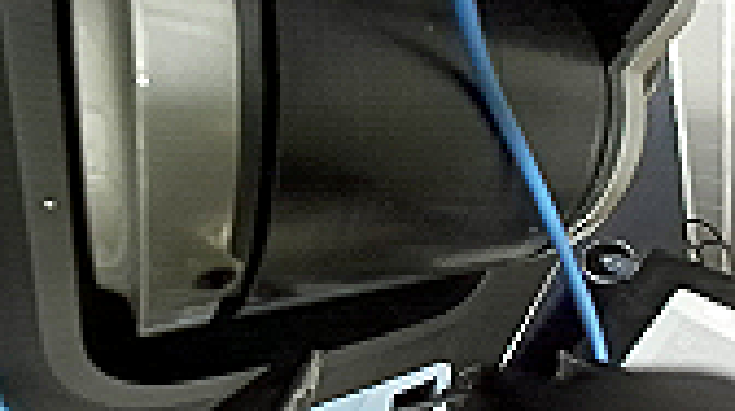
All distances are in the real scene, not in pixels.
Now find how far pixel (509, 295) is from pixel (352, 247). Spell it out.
Twenty-four centimetres
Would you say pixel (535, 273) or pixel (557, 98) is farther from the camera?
Pixel (535, 273)
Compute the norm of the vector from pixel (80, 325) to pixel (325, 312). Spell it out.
Ten centimetres
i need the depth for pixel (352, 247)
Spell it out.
Ten centimetres
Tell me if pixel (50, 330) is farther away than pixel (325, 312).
No
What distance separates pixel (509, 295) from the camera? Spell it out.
Thirty centimetres
